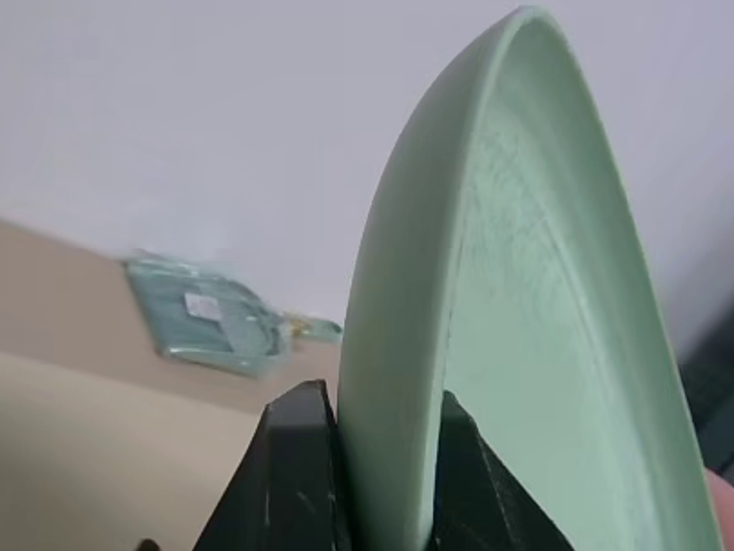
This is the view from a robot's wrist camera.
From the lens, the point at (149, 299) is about 22.1 inches away.
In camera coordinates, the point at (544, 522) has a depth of 2.6 inches.
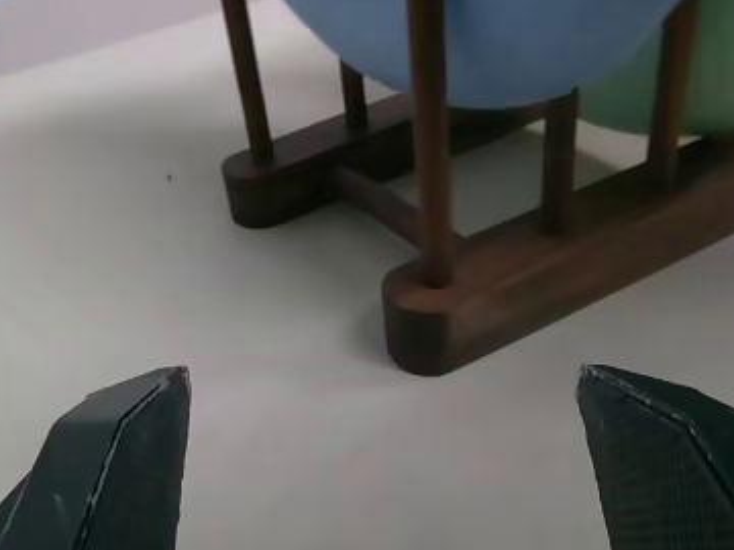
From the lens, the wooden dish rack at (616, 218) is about 8.5 inches away.
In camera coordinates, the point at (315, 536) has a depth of 5.8 inches.
